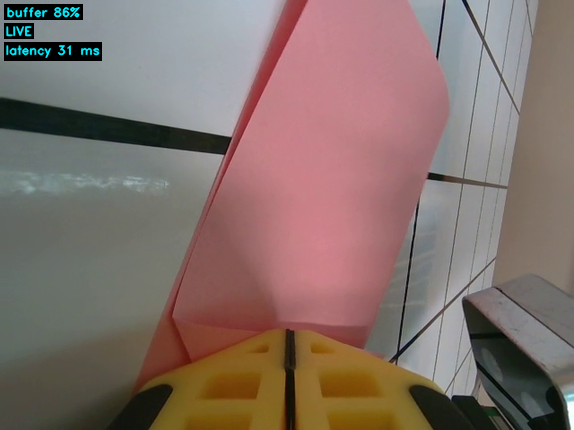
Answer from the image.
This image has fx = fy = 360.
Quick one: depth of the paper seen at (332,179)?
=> 11.2 cm
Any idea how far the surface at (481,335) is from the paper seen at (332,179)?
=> 6.9 cm
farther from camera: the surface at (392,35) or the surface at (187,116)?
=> The surface at (392,35)
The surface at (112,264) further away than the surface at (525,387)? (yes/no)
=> No
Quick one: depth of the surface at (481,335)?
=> 11.3 cm
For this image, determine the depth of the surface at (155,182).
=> 6.5 cm
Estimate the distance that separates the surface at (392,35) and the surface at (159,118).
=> 10.4 cm
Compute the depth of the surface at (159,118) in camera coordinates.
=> 6.4 cm
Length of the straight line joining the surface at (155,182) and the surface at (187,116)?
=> 1.4 cm
